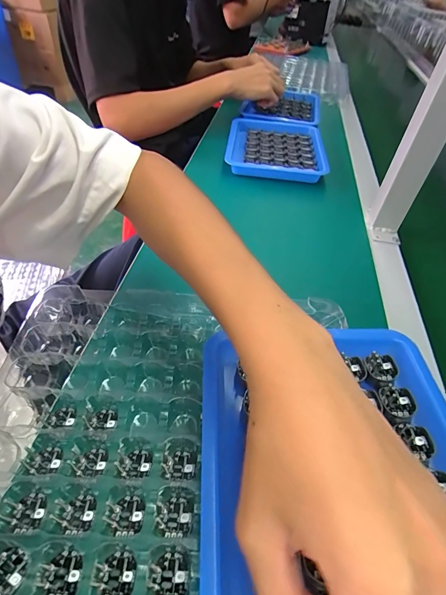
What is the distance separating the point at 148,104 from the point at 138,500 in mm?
685

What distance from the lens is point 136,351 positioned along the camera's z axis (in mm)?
298

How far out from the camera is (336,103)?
0.866 meters

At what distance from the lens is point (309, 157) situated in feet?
2.011

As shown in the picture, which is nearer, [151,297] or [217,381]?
[217,381]

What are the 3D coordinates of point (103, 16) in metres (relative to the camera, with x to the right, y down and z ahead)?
(-0.206, -0.487, 0.578)

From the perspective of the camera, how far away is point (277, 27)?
1.460 meters

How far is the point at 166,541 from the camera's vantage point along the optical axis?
0.705 feet

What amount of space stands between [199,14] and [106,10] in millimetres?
1035

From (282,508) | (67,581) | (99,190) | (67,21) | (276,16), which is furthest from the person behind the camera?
(276,16)

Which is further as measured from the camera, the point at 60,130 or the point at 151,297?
the point at 151,297

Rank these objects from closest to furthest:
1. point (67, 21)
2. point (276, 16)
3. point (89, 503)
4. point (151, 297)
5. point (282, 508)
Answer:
1. point (282, 508)
2. point (89, 503)
3. point (151, 297)
4. point (67, 21)
5. point (276, 16)

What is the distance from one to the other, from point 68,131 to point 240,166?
36.6cm

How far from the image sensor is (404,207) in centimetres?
48.7

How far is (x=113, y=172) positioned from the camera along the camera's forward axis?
9.81 inches

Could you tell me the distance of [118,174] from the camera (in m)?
0.250

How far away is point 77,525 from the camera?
0.713ft

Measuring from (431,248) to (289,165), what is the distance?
106.8 cm

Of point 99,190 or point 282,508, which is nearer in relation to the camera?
point 282,508

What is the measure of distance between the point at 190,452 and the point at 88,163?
0.226 meters

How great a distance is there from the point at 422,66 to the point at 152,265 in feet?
4.984

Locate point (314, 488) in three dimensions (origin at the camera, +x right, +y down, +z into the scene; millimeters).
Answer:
(33, 68, 119)

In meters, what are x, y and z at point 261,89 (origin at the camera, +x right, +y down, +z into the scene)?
(0.078, -0.426, 0.684)
